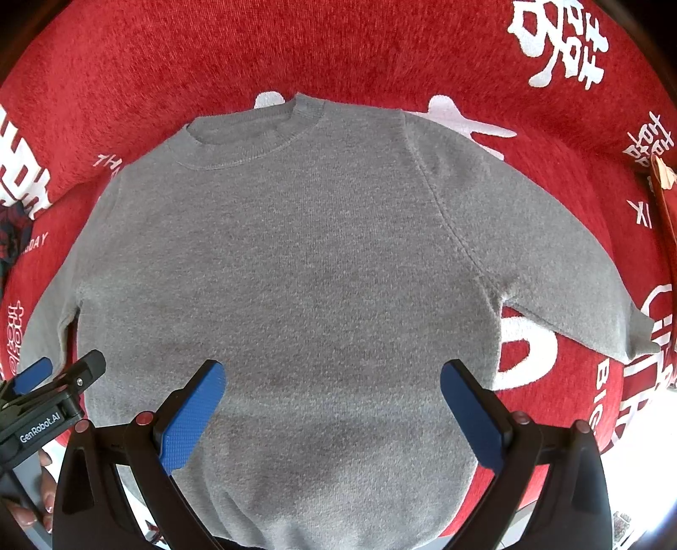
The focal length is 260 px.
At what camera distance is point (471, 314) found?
159mm

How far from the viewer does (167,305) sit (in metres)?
0.19

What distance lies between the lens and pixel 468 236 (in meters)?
0.18

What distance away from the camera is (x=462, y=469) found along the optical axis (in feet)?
0.45

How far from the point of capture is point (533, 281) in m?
0.17

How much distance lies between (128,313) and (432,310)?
0.851 feet

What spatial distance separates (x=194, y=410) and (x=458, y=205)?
0.21m

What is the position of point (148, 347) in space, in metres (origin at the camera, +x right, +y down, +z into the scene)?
(-0.158, 0.052, 0.178)

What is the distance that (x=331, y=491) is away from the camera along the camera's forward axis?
14.2cm

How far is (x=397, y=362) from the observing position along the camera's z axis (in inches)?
6.28

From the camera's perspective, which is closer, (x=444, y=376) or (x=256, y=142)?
(x=444, y=376)

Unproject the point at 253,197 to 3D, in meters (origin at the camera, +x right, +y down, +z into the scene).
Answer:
(-0.066, -0.076, 0.202)

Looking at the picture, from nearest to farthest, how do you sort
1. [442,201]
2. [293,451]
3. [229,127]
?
[293,451] → [442,201] → [229,127]

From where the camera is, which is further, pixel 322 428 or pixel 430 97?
pixel 430 97

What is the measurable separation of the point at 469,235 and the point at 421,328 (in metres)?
0.08

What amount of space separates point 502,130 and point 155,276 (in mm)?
397

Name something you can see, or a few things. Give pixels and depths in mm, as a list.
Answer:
- small grey sweater (296,262): 184 mm

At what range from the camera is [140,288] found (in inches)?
7.56
